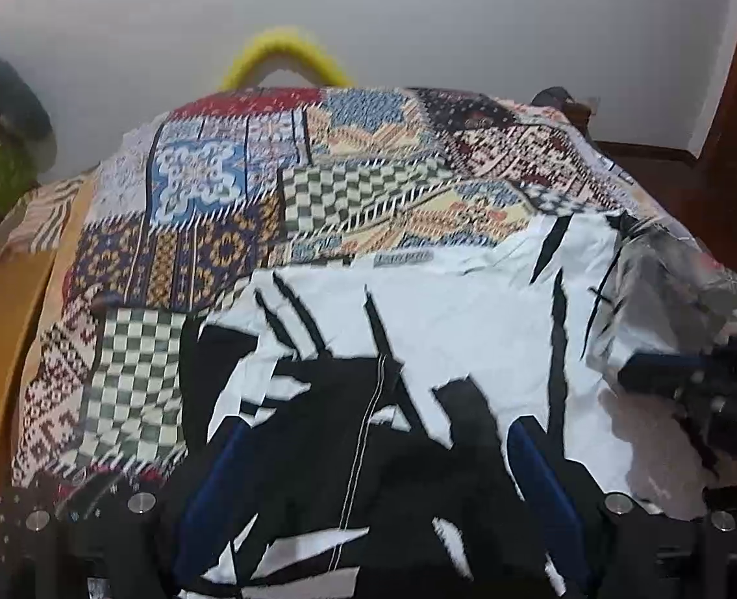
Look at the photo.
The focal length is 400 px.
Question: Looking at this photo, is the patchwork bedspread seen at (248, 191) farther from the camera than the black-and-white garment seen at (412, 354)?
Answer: Yes

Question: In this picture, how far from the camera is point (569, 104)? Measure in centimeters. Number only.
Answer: 75.6

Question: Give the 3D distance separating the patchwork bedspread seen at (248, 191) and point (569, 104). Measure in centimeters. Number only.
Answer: 75.1

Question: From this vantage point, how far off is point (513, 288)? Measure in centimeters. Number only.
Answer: 25.7

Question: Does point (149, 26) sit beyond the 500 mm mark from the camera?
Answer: Yes

